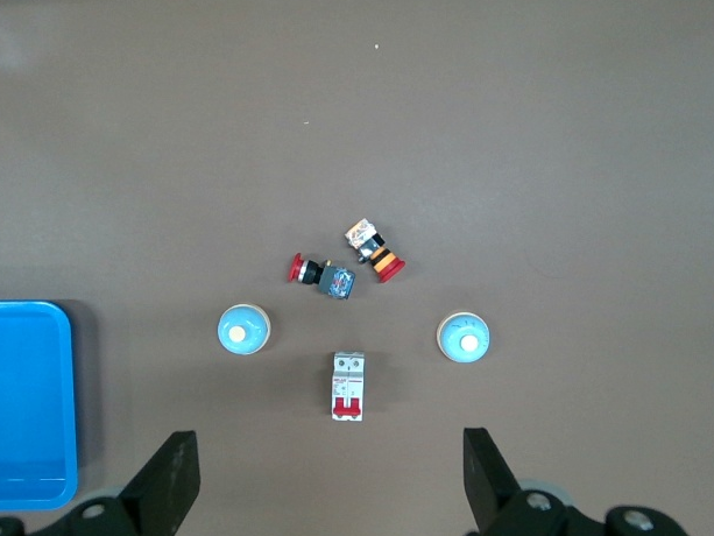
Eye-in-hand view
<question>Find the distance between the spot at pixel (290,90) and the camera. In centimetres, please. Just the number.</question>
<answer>56.2</answer>
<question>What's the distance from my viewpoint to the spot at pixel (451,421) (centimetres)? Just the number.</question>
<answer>57.8</answer>
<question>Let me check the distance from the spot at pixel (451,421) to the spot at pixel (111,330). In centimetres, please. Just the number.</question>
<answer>45.4</answer>
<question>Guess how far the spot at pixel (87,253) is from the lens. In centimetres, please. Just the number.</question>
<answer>57.5</answer>
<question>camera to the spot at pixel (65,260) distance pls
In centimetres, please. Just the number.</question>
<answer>57.6</answer>
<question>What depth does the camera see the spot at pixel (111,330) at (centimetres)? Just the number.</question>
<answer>57.9</answer>
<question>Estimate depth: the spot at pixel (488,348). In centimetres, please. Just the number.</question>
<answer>57.3</answer>
